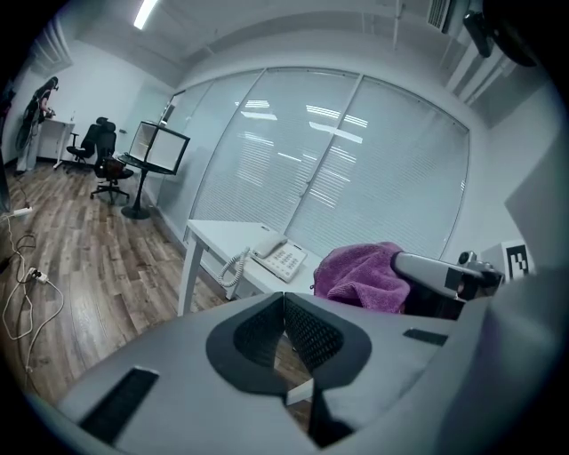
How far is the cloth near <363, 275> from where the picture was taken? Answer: around 0.132 m
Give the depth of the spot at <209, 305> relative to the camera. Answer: around 0.926 m
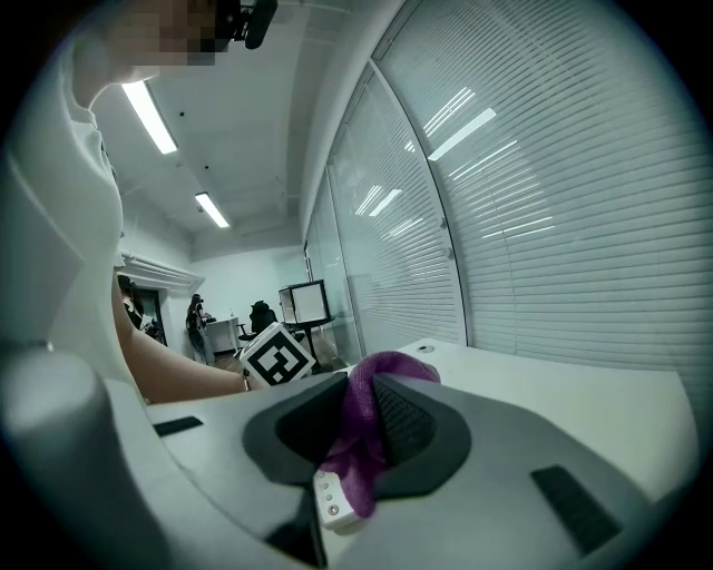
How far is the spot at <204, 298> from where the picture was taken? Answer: around 3.371 m
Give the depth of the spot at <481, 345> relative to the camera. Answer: around 0.476 m
